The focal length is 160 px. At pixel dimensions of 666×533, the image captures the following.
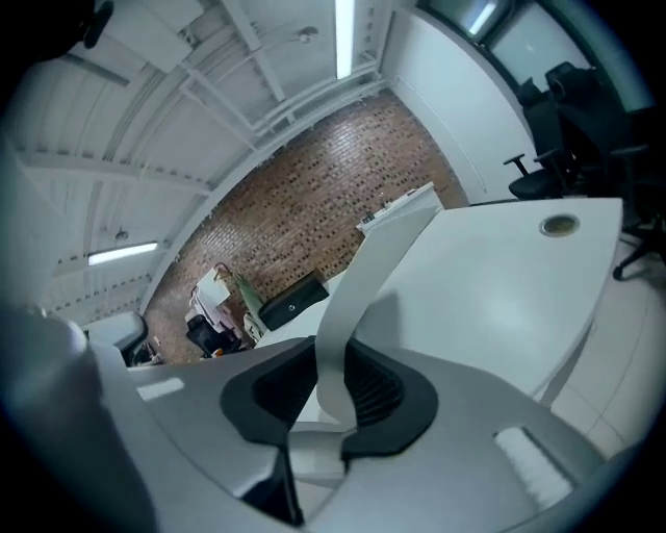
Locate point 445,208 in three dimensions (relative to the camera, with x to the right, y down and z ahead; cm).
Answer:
(169.5, -78.8, 200.5)

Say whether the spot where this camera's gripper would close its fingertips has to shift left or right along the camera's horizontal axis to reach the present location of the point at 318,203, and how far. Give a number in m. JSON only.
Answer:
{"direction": "left", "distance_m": 0.192}

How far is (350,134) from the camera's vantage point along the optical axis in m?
1.89

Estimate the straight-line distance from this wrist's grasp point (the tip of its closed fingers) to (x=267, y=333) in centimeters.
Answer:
47.8

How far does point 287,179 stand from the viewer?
6.731 ft

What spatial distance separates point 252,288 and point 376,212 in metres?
2.03

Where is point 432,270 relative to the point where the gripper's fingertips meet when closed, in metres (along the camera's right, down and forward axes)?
(0.178, -0.037, 0.139)

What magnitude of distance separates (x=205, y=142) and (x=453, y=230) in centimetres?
264.0

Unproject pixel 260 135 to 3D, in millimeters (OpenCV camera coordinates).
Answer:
(-967, -1671, 1656)

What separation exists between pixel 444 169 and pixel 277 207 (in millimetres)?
2597

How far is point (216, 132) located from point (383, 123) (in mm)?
2297

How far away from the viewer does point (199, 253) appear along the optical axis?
233.4 centimetres

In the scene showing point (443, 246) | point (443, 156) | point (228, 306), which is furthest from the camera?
point (228, 306)

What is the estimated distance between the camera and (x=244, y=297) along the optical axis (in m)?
1.93

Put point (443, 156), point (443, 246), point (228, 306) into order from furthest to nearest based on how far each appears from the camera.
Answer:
point (228, 306) > point (443, 156) > point (443, 246)

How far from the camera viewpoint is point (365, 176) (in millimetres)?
2001

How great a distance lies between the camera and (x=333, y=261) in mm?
2264

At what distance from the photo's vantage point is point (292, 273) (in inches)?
91.91

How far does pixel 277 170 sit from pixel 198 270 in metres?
2.29

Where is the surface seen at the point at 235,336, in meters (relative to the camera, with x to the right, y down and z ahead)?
(-1.521, 1.182, 2.083)

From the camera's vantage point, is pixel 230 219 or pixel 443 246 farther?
pixel 230 219

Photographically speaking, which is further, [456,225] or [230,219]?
[230,219]

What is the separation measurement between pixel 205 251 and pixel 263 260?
1.19 metres

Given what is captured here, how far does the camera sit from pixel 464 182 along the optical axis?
71.82 inches

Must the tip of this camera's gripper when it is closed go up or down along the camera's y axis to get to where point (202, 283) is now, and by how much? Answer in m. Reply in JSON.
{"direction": "down", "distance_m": 0.291}

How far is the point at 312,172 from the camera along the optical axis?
2020 mm
